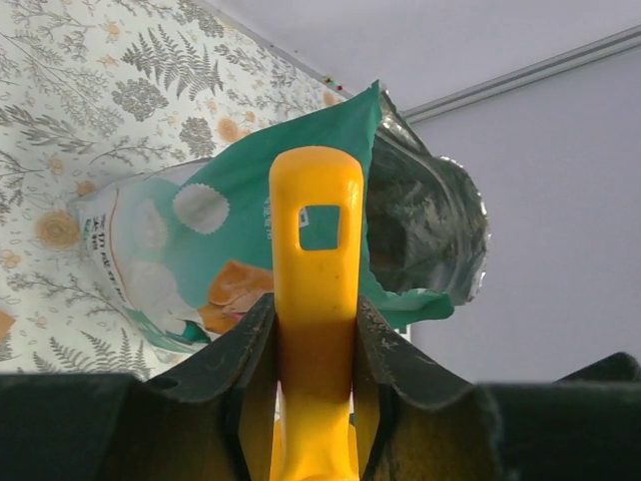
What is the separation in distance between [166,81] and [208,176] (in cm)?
34.8

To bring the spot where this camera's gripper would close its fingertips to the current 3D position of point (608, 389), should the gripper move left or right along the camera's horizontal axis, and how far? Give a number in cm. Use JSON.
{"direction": "right", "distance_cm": 2.5}

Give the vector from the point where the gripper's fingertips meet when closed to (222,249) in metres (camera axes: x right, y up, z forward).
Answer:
(-0.066, 0.014, 0.150)

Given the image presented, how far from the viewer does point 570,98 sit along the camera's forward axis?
2.782 ft

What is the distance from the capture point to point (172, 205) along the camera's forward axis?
0.315 metres

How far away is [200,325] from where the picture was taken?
352mm

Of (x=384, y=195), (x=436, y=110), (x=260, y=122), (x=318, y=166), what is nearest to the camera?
(x=318, y=166)

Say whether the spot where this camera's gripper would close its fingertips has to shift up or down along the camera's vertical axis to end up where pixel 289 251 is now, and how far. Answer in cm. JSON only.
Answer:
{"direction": "up", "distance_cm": 1.8}

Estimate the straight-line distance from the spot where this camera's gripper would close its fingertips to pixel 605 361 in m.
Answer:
0.182

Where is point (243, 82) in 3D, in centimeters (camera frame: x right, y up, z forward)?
(-12.3, 25.2, 68.9)

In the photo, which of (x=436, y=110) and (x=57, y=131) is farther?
(x=436, y=110)

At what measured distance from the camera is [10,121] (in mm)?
428

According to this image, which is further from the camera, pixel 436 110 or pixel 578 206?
pixel 436 110

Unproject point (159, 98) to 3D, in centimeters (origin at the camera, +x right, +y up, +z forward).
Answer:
(-21.1, 18.6, 56.4)

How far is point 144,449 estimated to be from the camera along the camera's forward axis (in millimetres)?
40

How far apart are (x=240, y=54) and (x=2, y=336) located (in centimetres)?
51.8

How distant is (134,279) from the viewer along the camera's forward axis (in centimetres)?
35.7

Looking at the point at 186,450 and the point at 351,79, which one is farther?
the point at 351,79

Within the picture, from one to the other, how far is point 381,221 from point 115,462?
1.086 feet

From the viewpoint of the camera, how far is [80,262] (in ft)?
1.507

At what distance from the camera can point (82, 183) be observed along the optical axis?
0.474 meters

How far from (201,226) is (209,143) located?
0.339 meters

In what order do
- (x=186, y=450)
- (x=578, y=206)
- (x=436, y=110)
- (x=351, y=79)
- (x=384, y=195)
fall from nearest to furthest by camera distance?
(x=186, y=450) → (x=384, y=195) → (x=578, y=206) → (x=351, y=79) → (x=436, y=110)

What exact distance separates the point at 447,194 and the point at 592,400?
0.947 feet

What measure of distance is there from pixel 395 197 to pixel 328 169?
0.792ft

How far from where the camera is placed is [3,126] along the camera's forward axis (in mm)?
422

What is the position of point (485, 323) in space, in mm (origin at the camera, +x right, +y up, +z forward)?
(347, -174, 903)
